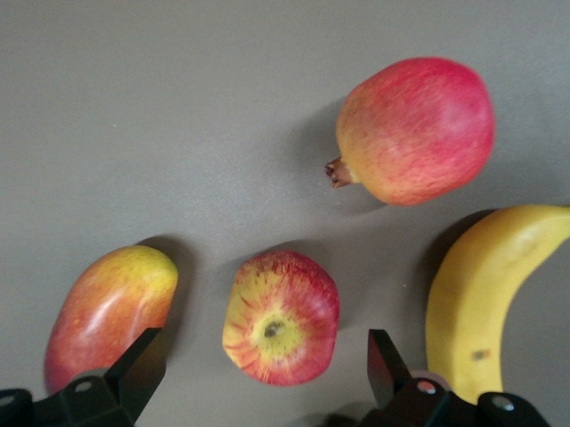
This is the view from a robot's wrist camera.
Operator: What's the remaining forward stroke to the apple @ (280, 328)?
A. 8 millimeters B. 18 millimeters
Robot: B. 18 millimeters
